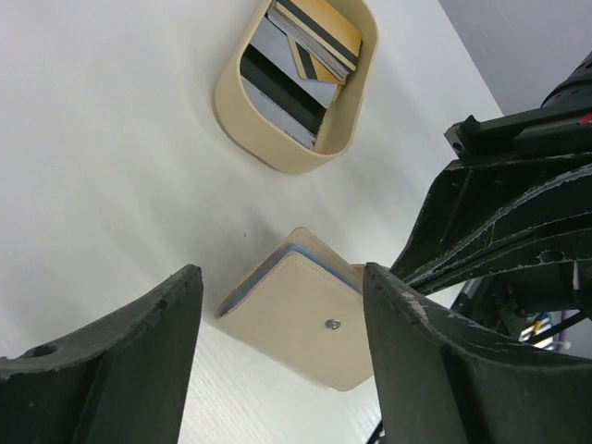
Input: What's the 3D distance the point at <91, 392> to the point at <154, 96>? Tell me briefly.
Output: The estimated distance from the point at <154, 96> to the point at <91, 392> is 23.6 cm.
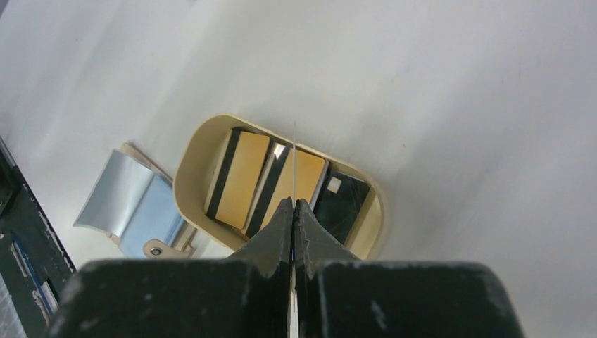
Input: What's the 3D distance the point at <56, 48> to the point at <576, 24>? Tell me briefly.
Output: The estimated distance from the point at <576, 24> to the point at <56, 48> is 66.7 cm.
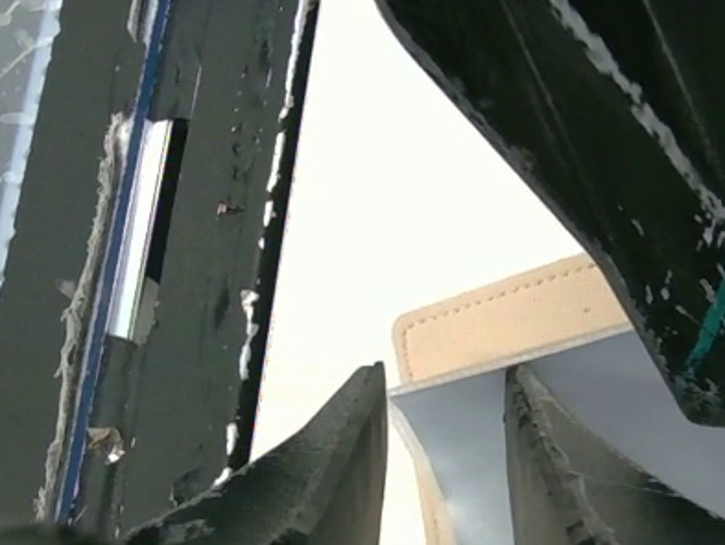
Input: What's the 3D distance the point at <415, 41> to the point at <154, 211>? Tell me briefly.
Output: The estimated distance from the point at <154, 211> to the point at <415, 41> is 17.2 cm.
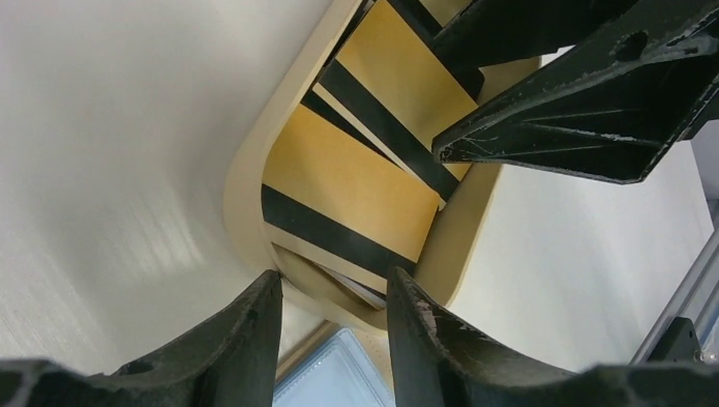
Input: What's the 3D distance the point at <645, 112> to the point at <218, 374>? Tell me briefly.
Output: The estimated distance from the point at <218, 374> to the point at <645, 112> is 16.4 cm.
